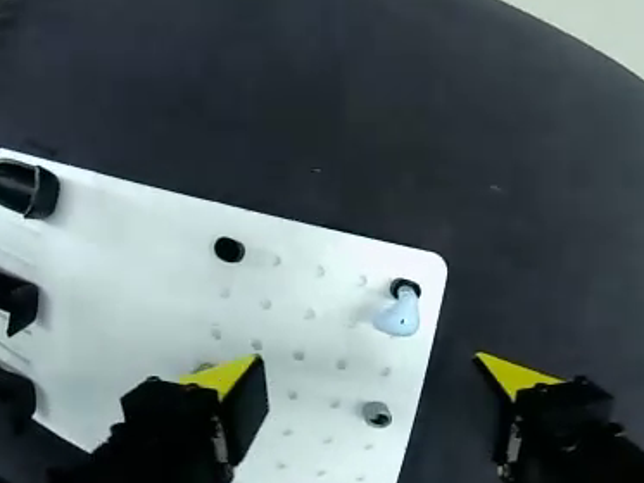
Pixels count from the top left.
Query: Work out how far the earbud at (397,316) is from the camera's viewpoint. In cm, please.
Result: around 13.1 centimeters
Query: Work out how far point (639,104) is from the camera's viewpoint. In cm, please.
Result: around 18.1 centimeters
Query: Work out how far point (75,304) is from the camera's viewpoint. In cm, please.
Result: around 16.3 centimeters
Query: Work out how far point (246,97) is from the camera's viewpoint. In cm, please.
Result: around 17.7 centimeters
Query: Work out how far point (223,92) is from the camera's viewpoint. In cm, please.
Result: around 17.7 centimeters
